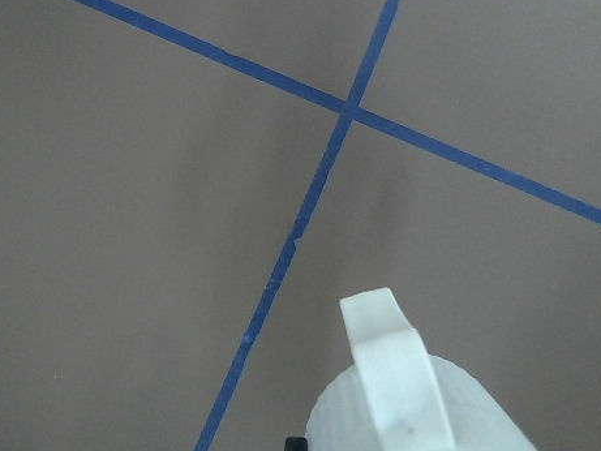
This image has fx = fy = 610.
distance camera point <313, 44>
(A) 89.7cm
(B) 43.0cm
B
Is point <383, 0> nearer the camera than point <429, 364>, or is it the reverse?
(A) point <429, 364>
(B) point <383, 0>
A
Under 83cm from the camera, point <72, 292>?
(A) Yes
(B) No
A
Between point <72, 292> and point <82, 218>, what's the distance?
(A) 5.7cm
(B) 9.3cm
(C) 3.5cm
A
